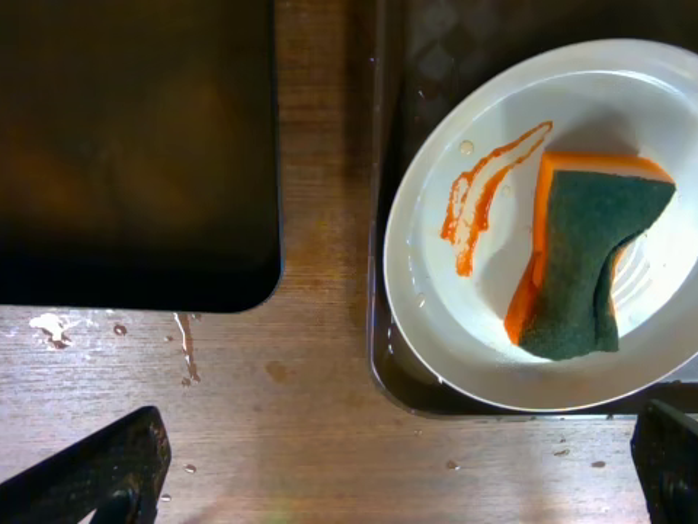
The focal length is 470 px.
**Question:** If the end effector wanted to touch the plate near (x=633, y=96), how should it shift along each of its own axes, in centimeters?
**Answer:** Go 10.4 centimeters to the right, 4.6 centimeters up and 15.5 centimeters forward.

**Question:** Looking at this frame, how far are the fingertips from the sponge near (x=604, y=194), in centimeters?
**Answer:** It's 15.1 centimeters.

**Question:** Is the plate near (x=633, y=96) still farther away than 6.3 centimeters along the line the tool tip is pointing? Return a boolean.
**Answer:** true

